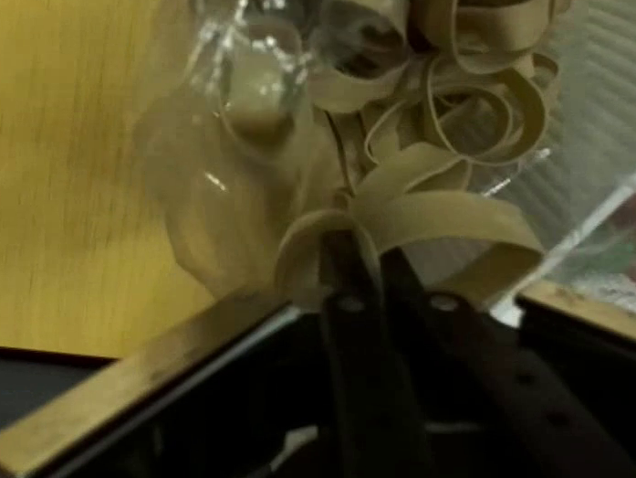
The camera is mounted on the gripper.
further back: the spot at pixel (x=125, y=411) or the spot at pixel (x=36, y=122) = the spot at pixel (x=36, y=122)
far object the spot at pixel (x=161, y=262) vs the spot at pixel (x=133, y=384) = the spot at pixel (x=161, y=262)
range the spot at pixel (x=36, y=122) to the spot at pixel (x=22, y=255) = 9 cm
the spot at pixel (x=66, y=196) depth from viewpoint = 37 cm
